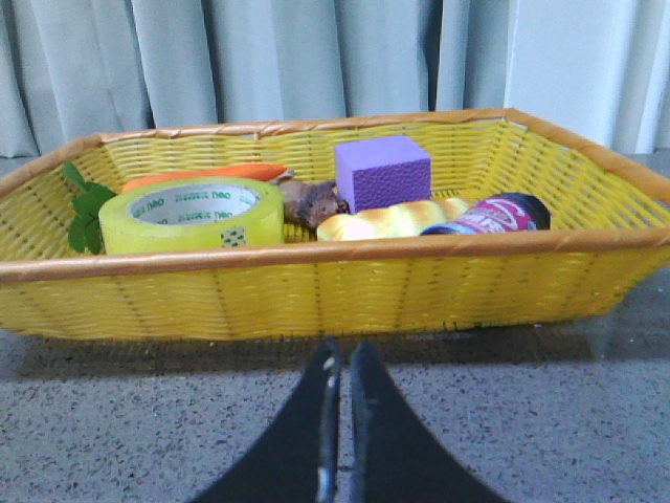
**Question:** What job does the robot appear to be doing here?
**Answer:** Probably picking items from or placing them in a basket

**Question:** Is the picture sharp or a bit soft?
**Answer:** It is a bit soft and grainy, especially toward the bottom where the dark shape is blurred.

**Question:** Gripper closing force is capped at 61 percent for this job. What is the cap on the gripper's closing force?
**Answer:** 61 percent

**Question:** Say the depth of the dark can located at 492,215. Give it in cm.
**Answer:** 28.7 cm.

**Question:** what depth is the purple block located at 382,173 at
Give it in cm.
**Answer:** 36.2 cm.

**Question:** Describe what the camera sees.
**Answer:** A yellow woven basket with a tan rim sits on a speckled grey surface, holding a mix of items such as a roll of tape, a purple block and a can lying on its side. Pale curtain-like folds hang behind it, and a blurry dark shape is at the bottom of the view.

